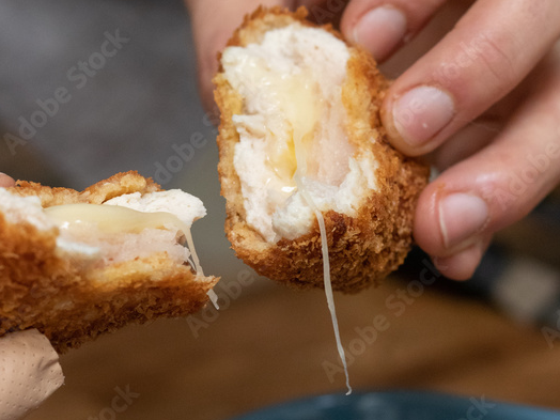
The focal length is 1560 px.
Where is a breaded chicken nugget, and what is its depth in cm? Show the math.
Pixel: (311, 156)
Endpoints: (264, 9), (352, 291)
Span in the image = √((352 - 264)² + (291 - 9)²) = 295 px
True span ≈ 7.0 cm
Depth = focal length · true span / span in the image = 1560 · 7.0 / 295 = 37.0 cm
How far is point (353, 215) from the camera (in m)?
0.36
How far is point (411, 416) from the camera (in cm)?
42.5
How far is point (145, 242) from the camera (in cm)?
34.4
